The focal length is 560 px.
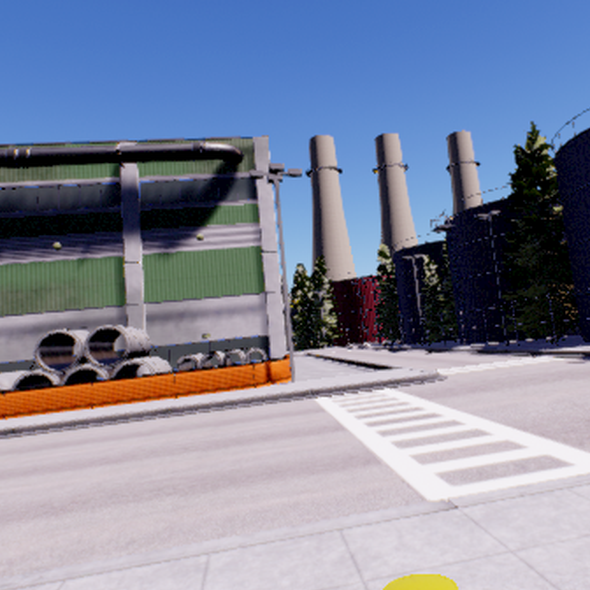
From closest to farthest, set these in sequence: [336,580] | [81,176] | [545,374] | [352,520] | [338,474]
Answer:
1. [336,580]
2. [352,520]
3. [338,474]
4. [545,374]
5. [81,176]

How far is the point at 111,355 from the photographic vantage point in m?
32.2

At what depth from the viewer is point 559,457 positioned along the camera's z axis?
8.25 m

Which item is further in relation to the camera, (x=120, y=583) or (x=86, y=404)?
(x=86, y=404)

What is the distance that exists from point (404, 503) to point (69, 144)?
3381 cm

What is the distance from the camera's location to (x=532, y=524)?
5.12m

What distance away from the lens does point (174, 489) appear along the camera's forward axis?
32.0 ft

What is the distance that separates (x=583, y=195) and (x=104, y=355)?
2802cm

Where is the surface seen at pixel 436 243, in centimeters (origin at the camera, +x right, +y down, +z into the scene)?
(1771, -654, 6761)

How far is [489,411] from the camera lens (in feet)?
43.1

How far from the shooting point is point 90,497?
997cm

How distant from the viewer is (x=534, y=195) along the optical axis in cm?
4022

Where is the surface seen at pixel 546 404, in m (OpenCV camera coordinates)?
(6.08, 2.62, 13.04)

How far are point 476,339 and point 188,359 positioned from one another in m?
28.8

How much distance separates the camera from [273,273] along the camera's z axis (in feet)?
116

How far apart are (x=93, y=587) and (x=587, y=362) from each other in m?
21.3

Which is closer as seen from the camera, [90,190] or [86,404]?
[86,404]

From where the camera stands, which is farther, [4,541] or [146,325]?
[146,325]

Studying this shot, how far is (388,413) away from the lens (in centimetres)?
1492

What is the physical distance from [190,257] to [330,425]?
75.2 feet

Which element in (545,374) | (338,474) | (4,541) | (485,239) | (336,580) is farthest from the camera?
(485,239)

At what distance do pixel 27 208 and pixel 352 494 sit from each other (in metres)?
32.5

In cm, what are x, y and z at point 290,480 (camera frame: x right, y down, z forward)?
(-1, 289, 923)
